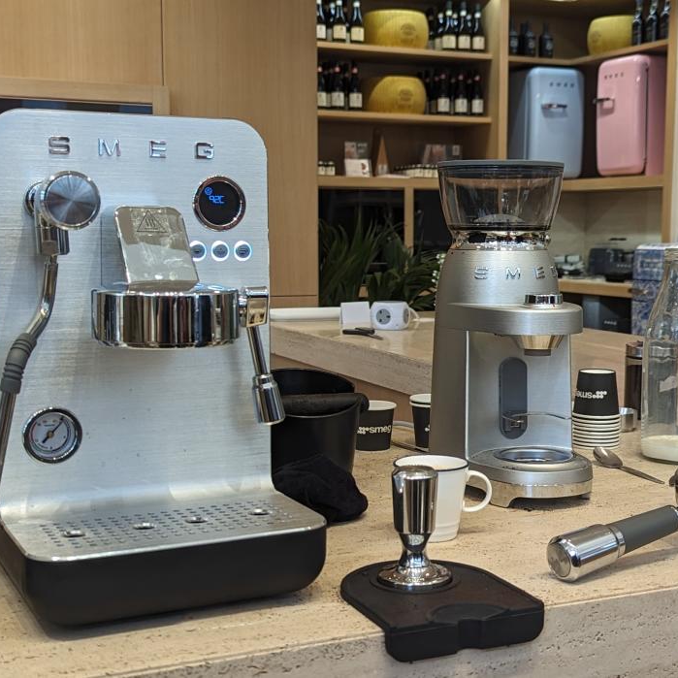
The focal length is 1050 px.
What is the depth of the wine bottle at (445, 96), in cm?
513.7
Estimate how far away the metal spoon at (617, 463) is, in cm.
134.5
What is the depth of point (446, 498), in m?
1.015
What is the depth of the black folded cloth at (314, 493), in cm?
105.5
